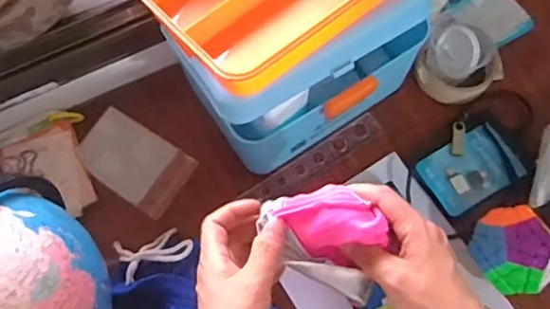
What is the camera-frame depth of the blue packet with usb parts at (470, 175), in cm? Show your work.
Edges: (432, 192), (508, 146)
Actual size across the view ≈ 9.5 cm
Size in the image = √((508 - 432)² + (192 - 146)²) = 89 px
Focal length ≈ 570 px
Distance from the camera = focal length · actual size / size in the image = 570 · 9.5 / 89 = 60.8 cm
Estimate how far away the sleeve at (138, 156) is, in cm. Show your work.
Edges: (88, 131), (178, 192)
Actual size across the view ≈ 12.1 cm
Size in the image = √((178 - 88)² + (192 - 131)²) = 109 px
Distance from the camera = focal length · actual size / size in the image = 570 · 12.1 / 109 = 63.3 cm
